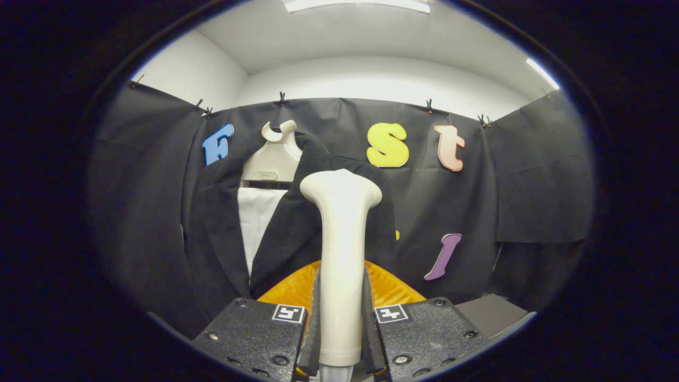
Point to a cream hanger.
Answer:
(273, 156)

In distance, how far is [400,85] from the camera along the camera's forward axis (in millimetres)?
826

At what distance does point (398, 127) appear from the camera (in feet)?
2.42

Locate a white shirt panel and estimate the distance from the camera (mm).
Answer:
[257,217], 236 mm

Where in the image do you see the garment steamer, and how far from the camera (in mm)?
[341,233], 123 mm

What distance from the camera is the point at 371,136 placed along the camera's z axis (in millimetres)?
740

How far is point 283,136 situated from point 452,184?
0.72 metres

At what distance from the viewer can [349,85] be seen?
91.3 cm

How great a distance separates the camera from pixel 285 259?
21.4cm

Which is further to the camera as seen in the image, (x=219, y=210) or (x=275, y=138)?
(x=275, y=138)

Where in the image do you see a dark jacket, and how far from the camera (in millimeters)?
[223,239], 218 millimeters

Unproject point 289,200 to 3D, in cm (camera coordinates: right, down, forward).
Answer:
(-7.8, 1.1, 23.6)

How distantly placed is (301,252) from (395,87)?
111.9cm

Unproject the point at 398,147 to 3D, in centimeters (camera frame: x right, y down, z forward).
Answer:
(24.5, -23.8, 72.3)

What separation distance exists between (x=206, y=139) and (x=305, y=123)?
2.123 ft

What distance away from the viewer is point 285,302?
0.240 feet

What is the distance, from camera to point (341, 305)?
0.284 feet

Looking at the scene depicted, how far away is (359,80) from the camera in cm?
90.8

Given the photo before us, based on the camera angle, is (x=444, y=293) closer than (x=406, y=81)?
Yes

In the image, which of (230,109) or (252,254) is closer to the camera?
(252,254)

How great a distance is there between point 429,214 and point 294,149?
0.62 metres
